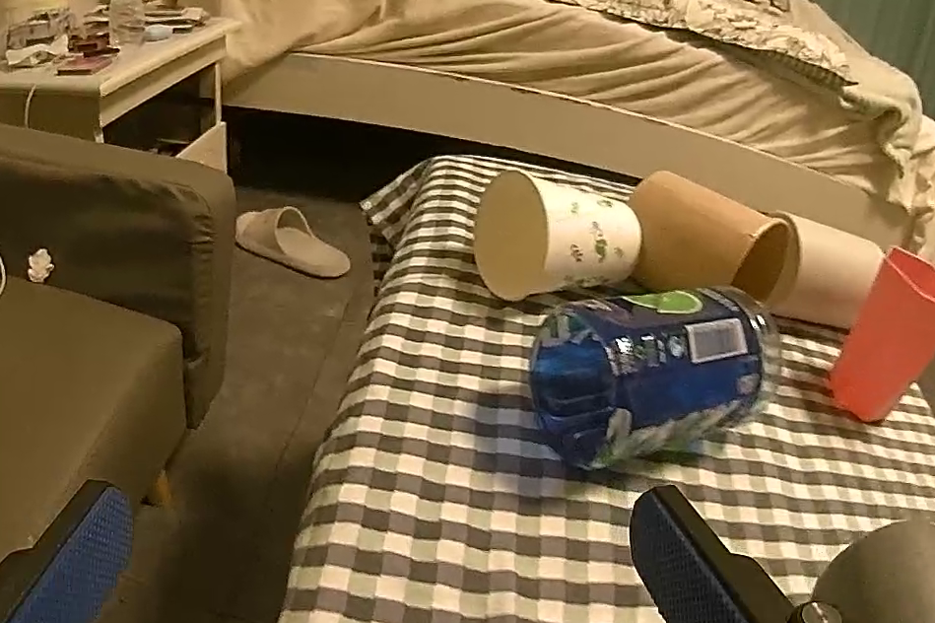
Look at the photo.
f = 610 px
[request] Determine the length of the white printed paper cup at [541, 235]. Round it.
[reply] 0.10 m
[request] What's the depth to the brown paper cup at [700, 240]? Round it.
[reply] 0.30 m
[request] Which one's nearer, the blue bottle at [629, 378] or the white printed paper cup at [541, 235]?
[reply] the blue bottle
